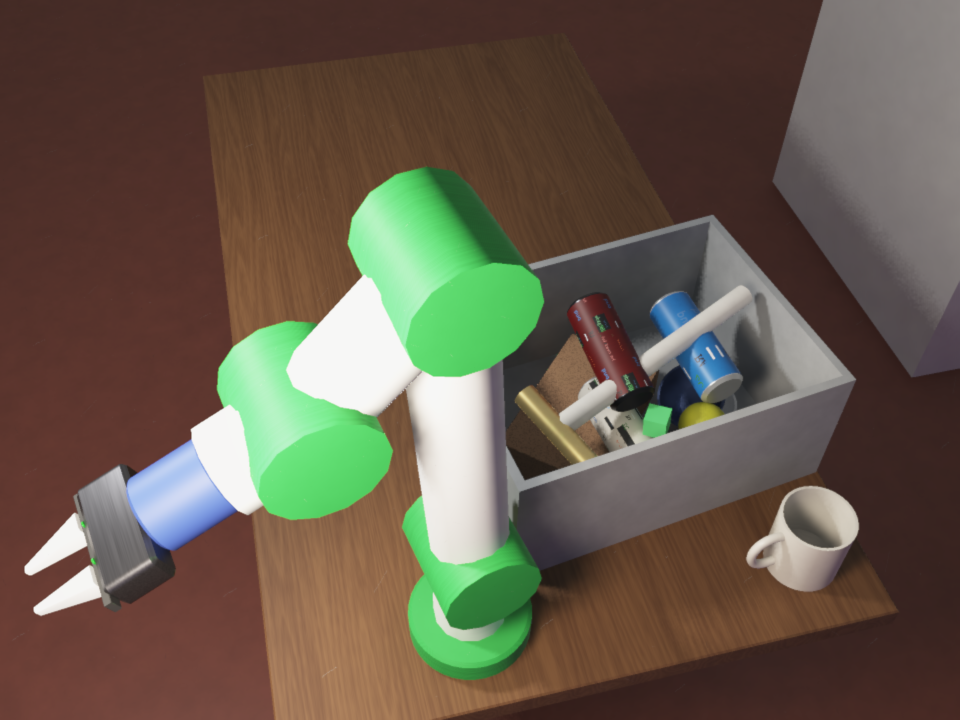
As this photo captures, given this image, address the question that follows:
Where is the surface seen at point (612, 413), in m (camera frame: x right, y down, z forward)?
(0.151, 0.061, 1.147)

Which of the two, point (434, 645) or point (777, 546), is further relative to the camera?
point (777, 546)

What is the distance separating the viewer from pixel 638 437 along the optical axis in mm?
1122

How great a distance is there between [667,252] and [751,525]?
1.171 ft

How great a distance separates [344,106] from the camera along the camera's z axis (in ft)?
5.690

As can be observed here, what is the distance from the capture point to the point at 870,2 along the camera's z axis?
2207 millimetres

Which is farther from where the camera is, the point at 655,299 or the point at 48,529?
the point at 48,529

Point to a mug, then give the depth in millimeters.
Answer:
[813,526], 1150 millimeters

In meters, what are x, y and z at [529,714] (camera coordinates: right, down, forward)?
(0.086, 0.619, 1.760)

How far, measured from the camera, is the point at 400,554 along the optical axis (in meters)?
1.138

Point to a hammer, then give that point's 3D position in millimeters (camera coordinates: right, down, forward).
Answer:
(608, 388), at (141, 31, 1107)

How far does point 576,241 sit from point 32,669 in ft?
4.046

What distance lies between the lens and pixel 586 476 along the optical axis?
1021 mm

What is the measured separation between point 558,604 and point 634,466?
0.181 meters

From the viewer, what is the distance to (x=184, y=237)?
8.530ft

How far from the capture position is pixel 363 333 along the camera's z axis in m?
0.676

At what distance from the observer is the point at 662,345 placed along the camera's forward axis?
1.142 meters

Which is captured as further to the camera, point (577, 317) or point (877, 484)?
point (877, 484)

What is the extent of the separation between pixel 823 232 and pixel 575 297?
4.953 feet
